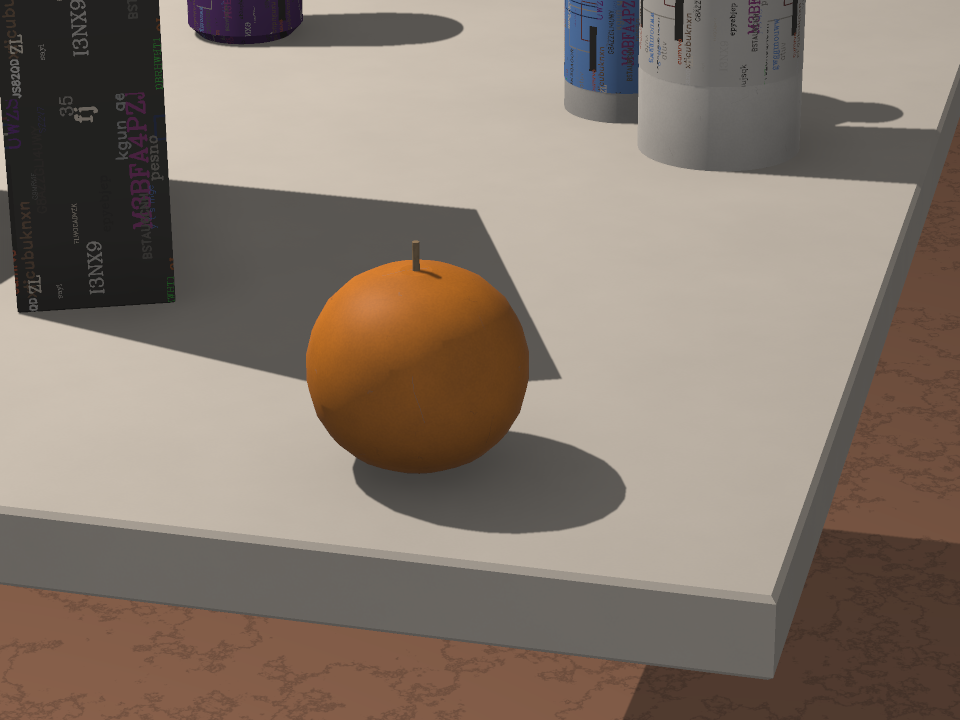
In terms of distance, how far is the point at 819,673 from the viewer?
96.03 inches

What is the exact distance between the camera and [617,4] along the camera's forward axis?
124.1 cm

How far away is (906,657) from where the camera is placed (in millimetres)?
2466

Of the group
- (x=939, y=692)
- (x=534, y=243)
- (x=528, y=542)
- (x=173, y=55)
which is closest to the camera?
(x=528, y=542)

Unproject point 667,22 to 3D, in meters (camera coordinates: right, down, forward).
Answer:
(0.085, -0.152, 1.180)

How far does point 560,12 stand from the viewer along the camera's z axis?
1.454 meters

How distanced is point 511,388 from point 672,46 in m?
0.351

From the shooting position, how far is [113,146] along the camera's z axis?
101.9 cm

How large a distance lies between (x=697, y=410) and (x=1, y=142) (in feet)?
1.456

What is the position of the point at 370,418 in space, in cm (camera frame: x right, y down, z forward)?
(-3.6, 1.9, 86.4)

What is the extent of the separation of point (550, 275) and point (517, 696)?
137.4 cm

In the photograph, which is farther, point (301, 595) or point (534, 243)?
point (534, 243)

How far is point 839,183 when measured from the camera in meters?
1.179

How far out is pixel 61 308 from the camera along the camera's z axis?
3.414ft

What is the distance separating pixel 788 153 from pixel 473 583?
43.2 centimetres

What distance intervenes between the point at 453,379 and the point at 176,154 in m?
0.402

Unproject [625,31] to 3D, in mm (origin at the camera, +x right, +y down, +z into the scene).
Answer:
(69, -156, 1246)

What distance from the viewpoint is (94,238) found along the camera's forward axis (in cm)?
103.2

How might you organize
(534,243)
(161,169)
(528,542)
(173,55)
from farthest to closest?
(173,55) → (534,243) → (161,169) → (528,542)

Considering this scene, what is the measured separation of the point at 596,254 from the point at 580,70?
193 millimetres

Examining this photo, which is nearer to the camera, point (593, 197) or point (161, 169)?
point (161, 169)

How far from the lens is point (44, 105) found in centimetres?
100.8
